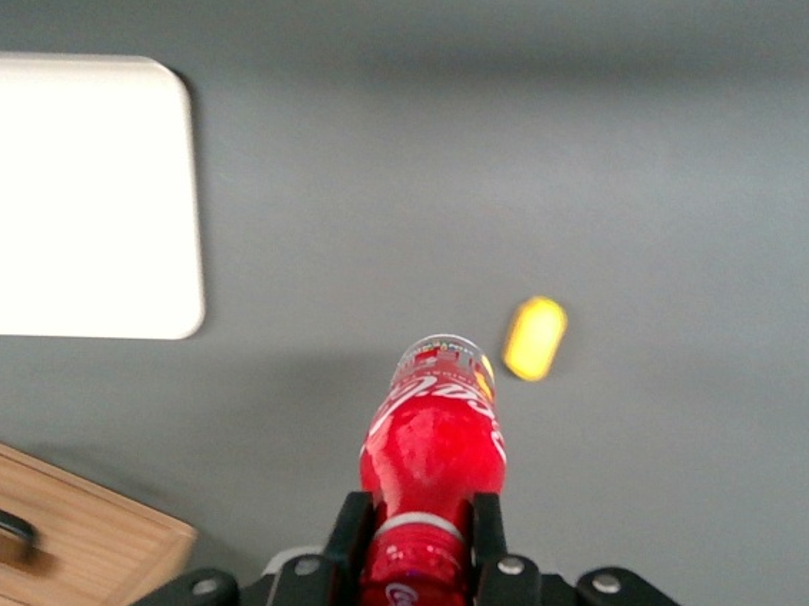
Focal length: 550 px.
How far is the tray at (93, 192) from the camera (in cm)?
54.2
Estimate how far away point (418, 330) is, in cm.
57.7
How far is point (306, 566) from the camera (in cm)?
11.2
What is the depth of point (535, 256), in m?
0.563
